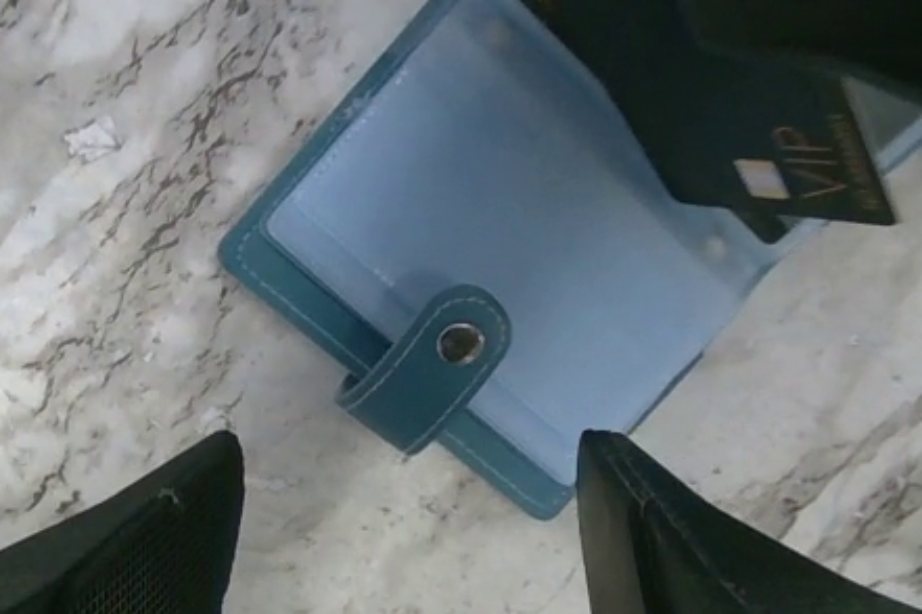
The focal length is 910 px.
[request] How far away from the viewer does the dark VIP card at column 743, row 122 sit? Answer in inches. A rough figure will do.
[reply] 7
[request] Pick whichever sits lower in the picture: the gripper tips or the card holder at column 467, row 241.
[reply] the gripper tips
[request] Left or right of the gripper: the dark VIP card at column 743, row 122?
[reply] right
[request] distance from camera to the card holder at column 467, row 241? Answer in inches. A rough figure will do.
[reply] 8
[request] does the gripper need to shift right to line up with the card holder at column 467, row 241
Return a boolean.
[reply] true
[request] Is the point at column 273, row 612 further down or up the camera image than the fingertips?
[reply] down
